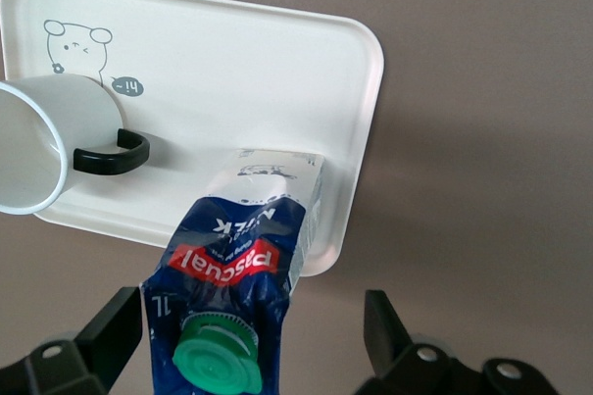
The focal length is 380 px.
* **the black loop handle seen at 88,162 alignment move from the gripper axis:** left: 12 cm; up: 5 cm
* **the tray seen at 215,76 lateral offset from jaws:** left: 4 cm
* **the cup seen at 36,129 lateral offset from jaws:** left: 20 cm
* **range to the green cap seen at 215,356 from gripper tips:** 3 cm
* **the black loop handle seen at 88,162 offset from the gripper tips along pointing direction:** 10 cm
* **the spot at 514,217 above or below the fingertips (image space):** above
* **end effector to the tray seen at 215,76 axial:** 15 cm
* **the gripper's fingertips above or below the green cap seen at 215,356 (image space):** above
